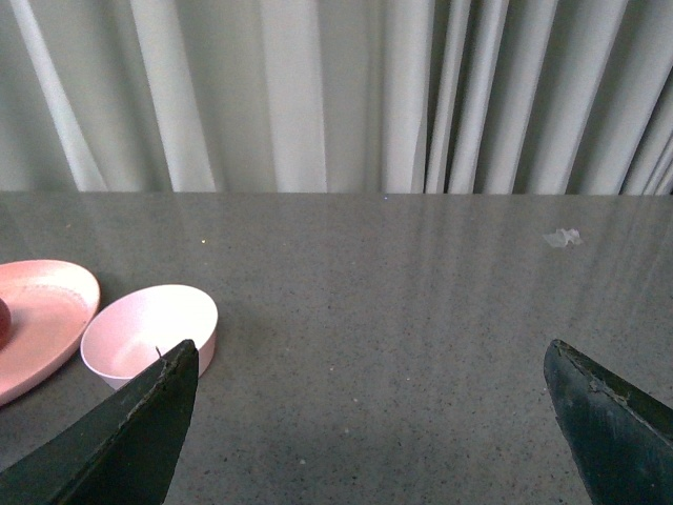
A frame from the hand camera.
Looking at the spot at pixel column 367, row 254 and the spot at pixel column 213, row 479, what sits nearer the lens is the spot at pixel column 213, row 479.
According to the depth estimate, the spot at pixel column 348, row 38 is 23 inches from the camera.
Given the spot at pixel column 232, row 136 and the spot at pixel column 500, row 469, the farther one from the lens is the spot at pixel column 232, row 136.
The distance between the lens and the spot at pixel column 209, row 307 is 16 inches.
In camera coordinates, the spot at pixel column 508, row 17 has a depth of 22 inches.
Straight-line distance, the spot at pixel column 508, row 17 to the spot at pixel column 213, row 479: 25 inches.
